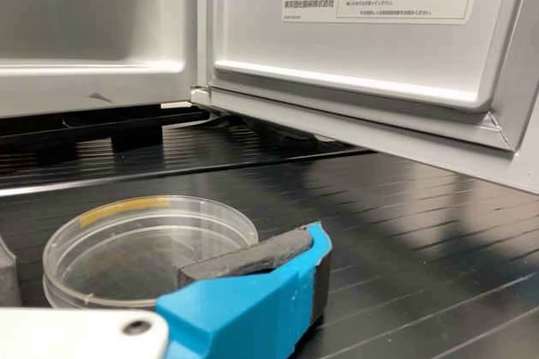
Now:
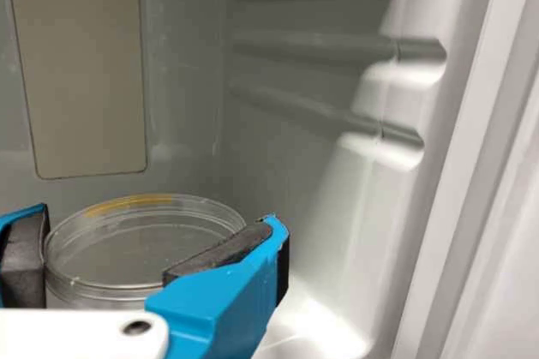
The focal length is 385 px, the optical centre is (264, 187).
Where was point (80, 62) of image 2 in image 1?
out of view
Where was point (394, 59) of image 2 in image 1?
out of view
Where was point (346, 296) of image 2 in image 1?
[165, 40]
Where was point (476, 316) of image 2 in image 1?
[228, 1]
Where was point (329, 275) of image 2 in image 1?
[153, 34]
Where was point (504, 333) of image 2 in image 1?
out of view
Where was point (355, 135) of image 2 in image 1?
out of view
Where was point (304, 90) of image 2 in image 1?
out of view
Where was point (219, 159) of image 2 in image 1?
[54, 0]
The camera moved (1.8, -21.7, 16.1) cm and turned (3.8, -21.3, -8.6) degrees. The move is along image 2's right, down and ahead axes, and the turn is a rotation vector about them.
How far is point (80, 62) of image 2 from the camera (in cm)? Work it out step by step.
In image 1: out of view, so can't triangulate
Depth ≈ 36.6 cm
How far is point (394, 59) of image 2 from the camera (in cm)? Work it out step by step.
In image 1: out of view, so can't triangulate
Depth ≈ 23.4 cm
